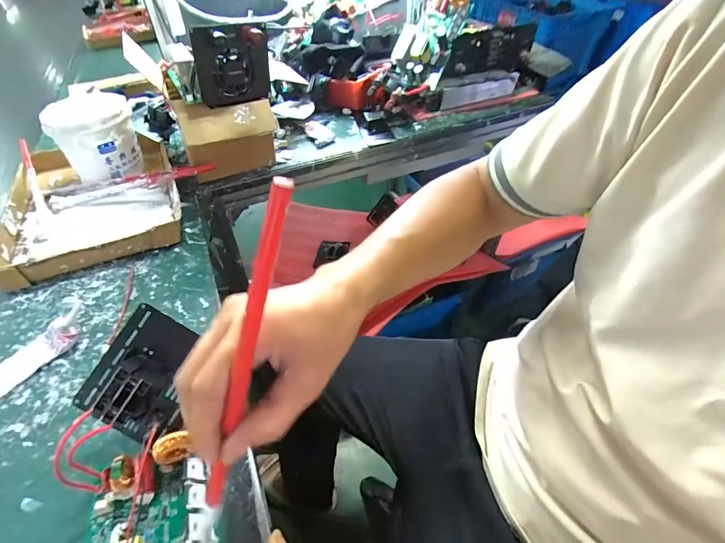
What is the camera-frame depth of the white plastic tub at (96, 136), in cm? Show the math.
Opposite edges: (41, 128), (131, 108)
Actual size across the view: about 15.2 cm
Apparent size = sqrt((131 - 41)^2 + (128 - 108)^2) = 92 px
Focal length: about 370 px
Depth = focal length * actual size / apparent size = 370 * 15.2 / 92 = 61.1 cm
